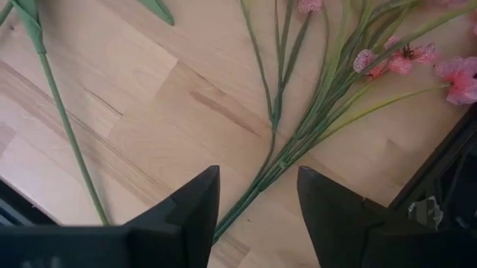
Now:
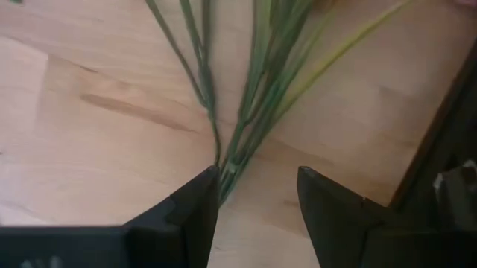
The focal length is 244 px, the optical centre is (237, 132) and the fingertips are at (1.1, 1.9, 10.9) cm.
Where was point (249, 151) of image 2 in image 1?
[295, 157]
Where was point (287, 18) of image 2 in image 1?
[342, 82]
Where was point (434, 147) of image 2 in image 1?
[414, 187]
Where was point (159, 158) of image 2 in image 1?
[228, 147]
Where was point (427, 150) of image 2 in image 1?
[409, 188]
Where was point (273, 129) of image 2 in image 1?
[314, 147]
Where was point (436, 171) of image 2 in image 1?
[411, 201]
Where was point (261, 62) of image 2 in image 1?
[319, 104]
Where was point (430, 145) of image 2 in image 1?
[412, 185]
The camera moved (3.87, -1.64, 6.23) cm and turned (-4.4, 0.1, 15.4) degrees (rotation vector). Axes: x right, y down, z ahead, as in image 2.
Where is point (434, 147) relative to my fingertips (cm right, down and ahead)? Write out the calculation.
In image 1: (414, 187)
Lens distortion: small
With the camera's turn undone = (414, 187) rotated by (4.4, -0.1, -15.4) degrees = (418, 120)
Disparity in y = 120 - 147 = -27 px
Pixels from centre = 120 - 132 = -12 px
Depth = (focal length * move down - pixels from centre * move ahead) / disparity = (244 * (-1.64) - (-12) * 6.23) / (-27) = (-400.16 - (-74.76)) / (-27) = -325.4 / (-27) = 12.1 cm
Right of the camera = (x - centre x) * depth / focal length = (434 - 237) * 12.1 / 244 = 9.8 cm
Down from the camera = (y - centre y) * depth / focal length = (147 - 132) * 12.1 / 244 = 0.7 cm
From the fingertips = (right, down, depth) - fingertips = (9.8, 0.7, 12.1) - (1.1, 1.9, 10.9) = (8.7, -1.2, 1.2) cm
Between the fingers? no
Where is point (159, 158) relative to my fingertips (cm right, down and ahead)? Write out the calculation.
In image 1: (228, 147)
Lens distortion: small
With the camera's turn undone = (228, 147) rotated by (4.4, -0.1, -15.4) degrees = (229, 130)
Disparity in x = 229 - 159 = 70 px
Pixels from centre = 229 - 237 = -8 px
Depth = (focal length * move right - pixels from centre * move ahead) / disparity = (244 * 3.87 - (-8) * 6.23) / 70 = (944.28 - (-49.84)) / 70 = 994.12 / 70 = 14.2 cm
Right of the camera = (x - centre x) * depth / focal length = (159 - 237) * 14.2 / 244 = -4.5 cm
Down from the camera = (y - centre y) * depth / focal length = (158 - 132) * 14.2 / 244 = 1.5 cm
From the fingertips = (right, down, depth) - fingertips = (-4.5, 1.5, 14.2) - (1.1, 1.9, 10.9) = (-5.6, -0.4, 3.3) cm
Between the fingers? no
